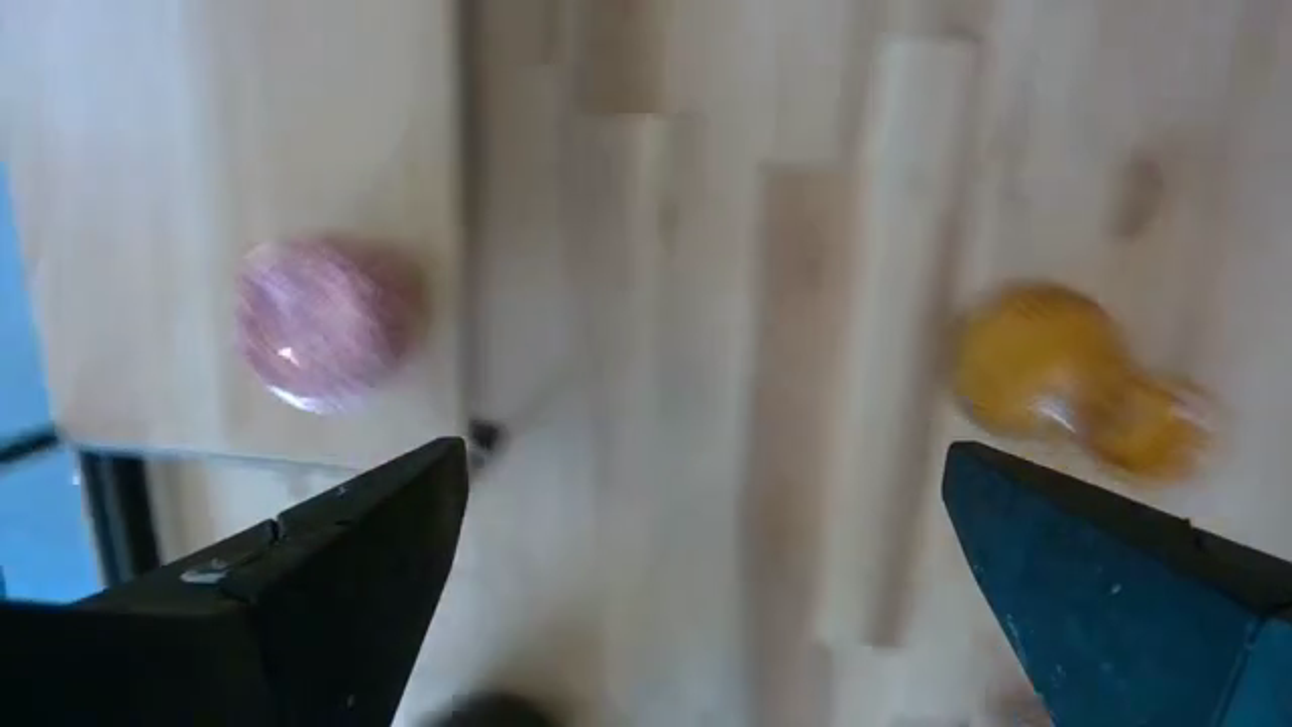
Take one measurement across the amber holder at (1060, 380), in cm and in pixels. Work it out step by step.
True size ≈ 9.5 cm
Opposite edges: (958, 336), (1200, 416)
Size in pixels = sqrt((1200 - 958)^2 + (416 - 336)^2) = 255 px
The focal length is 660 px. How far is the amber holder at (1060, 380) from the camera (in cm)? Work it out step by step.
Distance = focal length * true size / size in pixels = 660 * 9.5 / 255 = 24.6 cm
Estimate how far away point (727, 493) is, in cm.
31.9
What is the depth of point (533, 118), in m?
0.285
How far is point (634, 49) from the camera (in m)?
0.274
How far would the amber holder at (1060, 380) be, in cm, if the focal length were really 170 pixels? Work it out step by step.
Distance = focal length * true size / size in pixels = 170 * 9.5 / 255 = 6.3 cm
